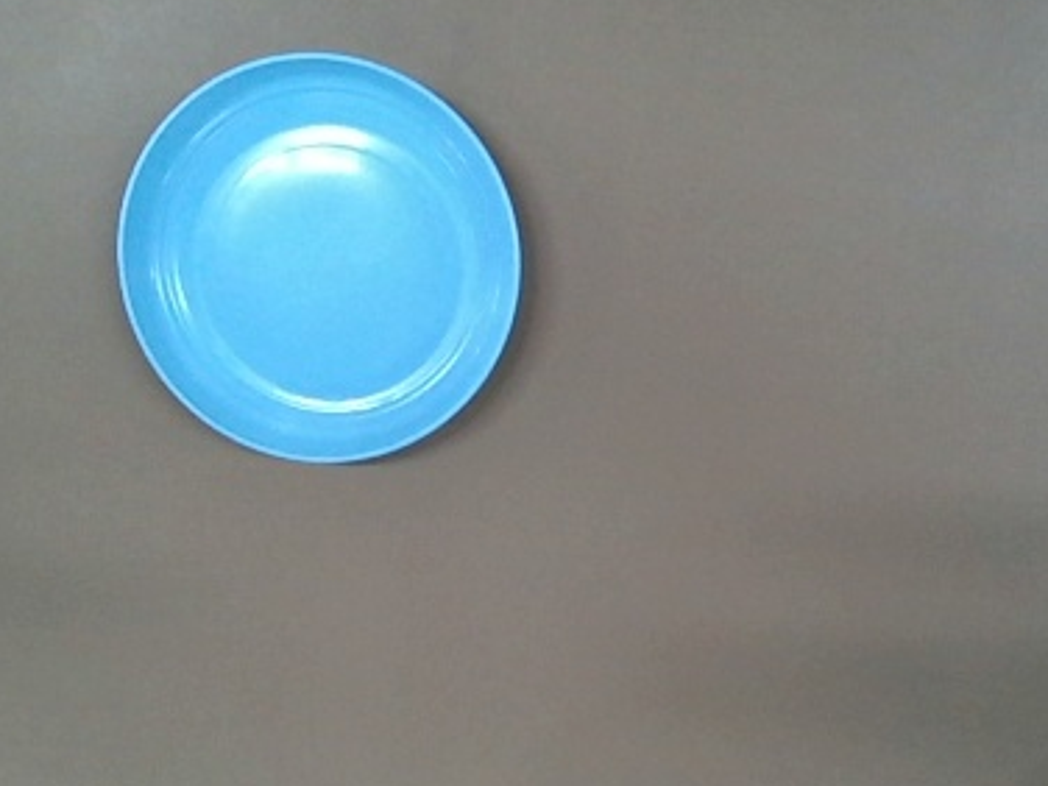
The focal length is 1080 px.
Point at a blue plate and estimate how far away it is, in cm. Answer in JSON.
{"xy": [316, 252], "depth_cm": 54.4}
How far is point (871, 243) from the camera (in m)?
0.54
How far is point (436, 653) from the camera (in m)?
0.59
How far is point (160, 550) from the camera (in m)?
0.58
